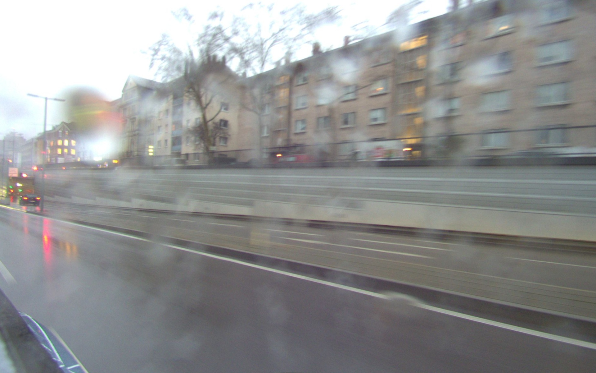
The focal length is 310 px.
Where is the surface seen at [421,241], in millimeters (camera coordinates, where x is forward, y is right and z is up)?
(12901, 5329, -2280)

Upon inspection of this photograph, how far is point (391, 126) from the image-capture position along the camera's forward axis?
2834 centimetres

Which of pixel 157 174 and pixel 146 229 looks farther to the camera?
pixel 157 174

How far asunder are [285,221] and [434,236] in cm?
791

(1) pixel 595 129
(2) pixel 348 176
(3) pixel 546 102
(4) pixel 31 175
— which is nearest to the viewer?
(2) pixel 348 176

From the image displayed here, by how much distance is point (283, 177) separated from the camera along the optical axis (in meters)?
18.5

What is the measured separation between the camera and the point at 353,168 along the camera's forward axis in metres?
15.3

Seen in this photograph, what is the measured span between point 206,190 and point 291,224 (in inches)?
367

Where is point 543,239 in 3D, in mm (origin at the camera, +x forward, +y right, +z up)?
(10328, 8351, -1763)

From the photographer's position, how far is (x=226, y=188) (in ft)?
72.9

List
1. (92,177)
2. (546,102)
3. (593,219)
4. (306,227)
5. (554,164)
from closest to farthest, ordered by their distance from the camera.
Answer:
(593,219)
(554,164)
(306,227)
(546,102)
(92,177)

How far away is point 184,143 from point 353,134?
34.6 meters

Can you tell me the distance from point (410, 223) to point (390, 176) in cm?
215

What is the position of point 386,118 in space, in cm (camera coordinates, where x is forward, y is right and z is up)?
(2914, 871, 613)

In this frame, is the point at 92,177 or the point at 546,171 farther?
the point at 92,177

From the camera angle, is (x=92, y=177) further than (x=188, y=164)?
Yes

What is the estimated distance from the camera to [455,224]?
12.1m

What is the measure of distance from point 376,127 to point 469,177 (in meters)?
18.5

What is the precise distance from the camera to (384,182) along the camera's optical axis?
14.1 meters

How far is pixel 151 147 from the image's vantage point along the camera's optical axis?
50.6m

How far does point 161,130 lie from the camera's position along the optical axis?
200 feet

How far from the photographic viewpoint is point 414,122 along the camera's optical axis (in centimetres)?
2699

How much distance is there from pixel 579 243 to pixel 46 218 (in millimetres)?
24799
